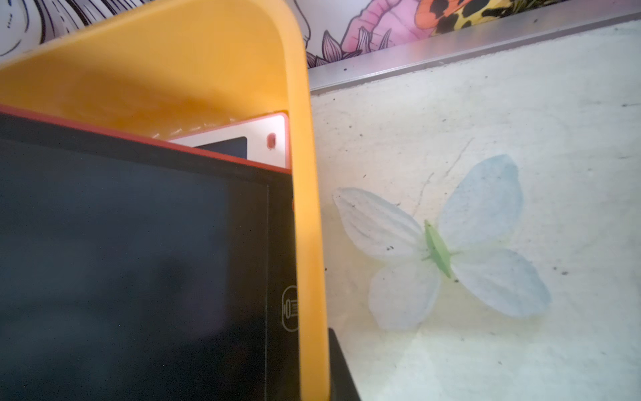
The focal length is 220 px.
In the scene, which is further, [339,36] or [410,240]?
[339,36]

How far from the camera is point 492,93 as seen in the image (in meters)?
0.143

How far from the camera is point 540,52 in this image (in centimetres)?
14.2

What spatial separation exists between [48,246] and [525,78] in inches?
9.81

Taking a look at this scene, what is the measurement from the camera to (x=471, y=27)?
167 mm

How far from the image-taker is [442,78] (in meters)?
0.154

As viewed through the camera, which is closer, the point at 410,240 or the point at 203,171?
the point at 203,171

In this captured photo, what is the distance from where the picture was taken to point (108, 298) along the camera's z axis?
0.274 ft

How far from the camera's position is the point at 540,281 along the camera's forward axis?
0.379 feet

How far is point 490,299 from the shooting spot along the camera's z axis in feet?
0.389

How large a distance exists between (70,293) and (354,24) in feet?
0.721

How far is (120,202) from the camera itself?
8.7 cm

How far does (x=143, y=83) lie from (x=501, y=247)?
0.758 feet

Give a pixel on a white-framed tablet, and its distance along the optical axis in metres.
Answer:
(264, 136), 0.157 metres

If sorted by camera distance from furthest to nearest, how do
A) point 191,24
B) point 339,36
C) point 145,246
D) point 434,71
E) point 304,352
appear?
point 339,36, point 434,71, point 191,24, point 145,246, point 304,352

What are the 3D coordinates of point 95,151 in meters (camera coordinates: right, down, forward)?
(-0.085, -0.021, 0.087)

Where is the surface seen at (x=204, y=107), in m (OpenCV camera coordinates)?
(-0.077, -0.067, 0.157)

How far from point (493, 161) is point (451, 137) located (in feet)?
0.088
